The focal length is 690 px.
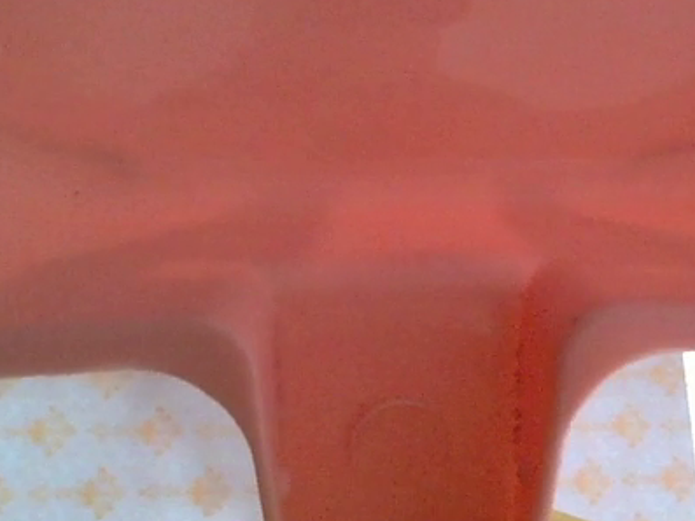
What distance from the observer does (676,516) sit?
2.713 feet

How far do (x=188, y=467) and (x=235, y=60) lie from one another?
0.82 metres

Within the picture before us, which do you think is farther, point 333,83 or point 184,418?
point 184,418

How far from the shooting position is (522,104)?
0.247ft

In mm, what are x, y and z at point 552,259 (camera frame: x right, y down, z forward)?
(18, 0, 61)

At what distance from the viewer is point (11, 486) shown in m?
0.81

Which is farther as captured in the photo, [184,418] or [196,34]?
[184,418]

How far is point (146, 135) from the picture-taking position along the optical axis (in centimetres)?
7.7

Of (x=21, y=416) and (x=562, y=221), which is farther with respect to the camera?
(x=21, y=416)

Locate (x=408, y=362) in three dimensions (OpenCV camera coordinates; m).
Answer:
(0.005, 0.009, 0.059)

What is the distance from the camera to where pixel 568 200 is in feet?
0.23

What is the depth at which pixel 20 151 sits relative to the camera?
7.6 cm

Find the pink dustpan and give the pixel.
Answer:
[403, 125]

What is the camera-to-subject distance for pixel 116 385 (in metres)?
0.85

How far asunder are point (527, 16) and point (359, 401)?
0.04 meters

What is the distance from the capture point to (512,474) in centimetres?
6.1
